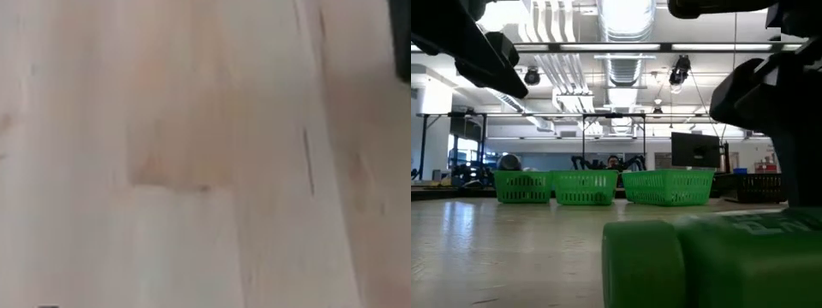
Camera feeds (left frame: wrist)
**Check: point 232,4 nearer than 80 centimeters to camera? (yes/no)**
Yes

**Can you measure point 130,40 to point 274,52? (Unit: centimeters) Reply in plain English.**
6.9 centimeters or so.

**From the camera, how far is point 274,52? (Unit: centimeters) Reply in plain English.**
Somewhere near 30.6 centimeters.

